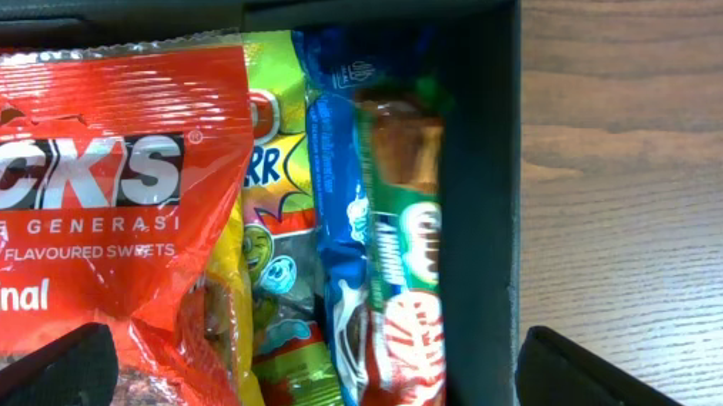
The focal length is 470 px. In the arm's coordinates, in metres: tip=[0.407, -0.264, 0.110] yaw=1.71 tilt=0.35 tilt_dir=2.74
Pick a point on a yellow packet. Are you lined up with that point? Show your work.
Yellow packet: pixel (228, 299)
Spot straight below the gripper: (268, 238)
Error right in the image ~ -0.015 m
Error up in the image ~ -0.016 m
Image right, in the arm's axes = (cos(yaw), sin(yaw)) = (cos(1.71), sin(1.71)) = (-0.139, 0.990)
Image up, in the arm's axes = (-sin(yaw), cos(yaw)) = (-0.990, -0.139)
Move = error right * image right + error up * image up = -0.015 * (-0.139, 0.990) + (-0.016) * (-0.990, -0.139) = (0.018, -0.013) m
New position = tip + move = (0.407, -0.264) + (0.018, -0.013) = (0.425, -0.277) m
Length of the move = sqrt(0.018**2 + (-0.013)**2) = 0.022 m
Lined up (within 0.02 m)? 0.022 >= 0.02, so no
